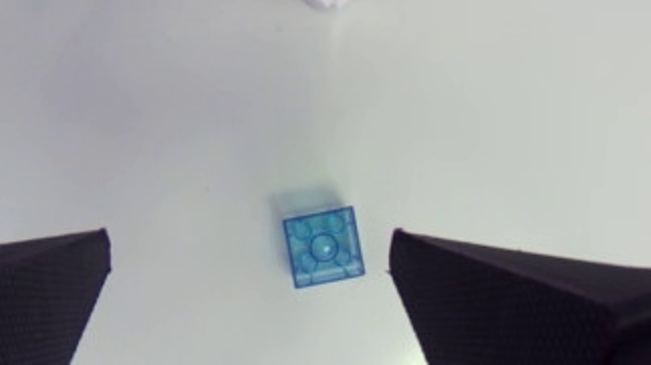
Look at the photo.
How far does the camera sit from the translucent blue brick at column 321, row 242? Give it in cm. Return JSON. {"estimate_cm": 19.9}
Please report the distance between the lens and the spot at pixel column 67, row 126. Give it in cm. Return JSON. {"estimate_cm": 21.8}
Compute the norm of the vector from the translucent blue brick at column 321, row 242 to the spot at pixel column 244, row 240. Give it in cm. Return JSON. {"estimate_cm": 4.3}
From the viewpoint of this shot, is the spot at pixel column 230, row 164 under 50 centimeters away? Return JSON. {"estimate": true}
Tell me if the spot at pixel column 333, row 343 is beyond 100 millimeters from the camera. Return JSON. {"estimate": true}
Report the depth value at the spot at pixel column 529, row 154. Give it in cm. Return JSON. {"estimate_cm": 22.9}
